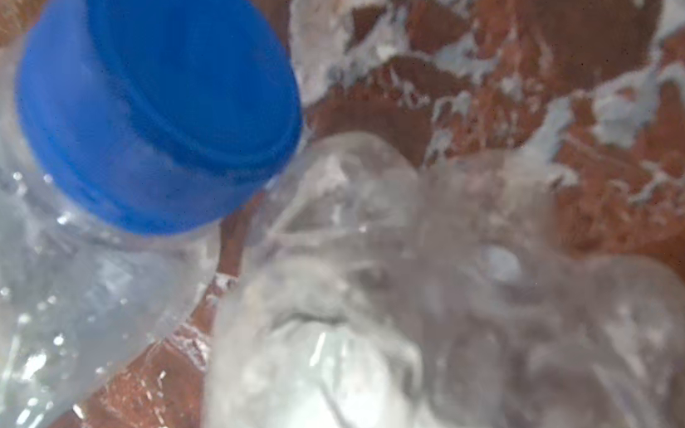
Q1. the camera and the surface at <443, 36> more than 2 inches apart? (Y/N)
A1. Y

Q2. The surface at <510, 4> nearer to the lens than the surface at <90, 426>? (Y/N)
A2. Y

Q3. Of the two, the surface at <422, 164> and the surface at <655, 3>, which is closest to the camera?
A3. surface at <655, 3>

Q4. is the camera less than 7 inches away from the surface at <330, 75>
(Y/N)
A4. Y

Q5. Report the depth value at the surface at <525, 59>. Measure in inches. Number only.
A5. 3.1

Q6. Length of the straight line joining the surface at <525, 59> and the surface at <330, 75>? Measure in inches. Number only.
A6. 1.3

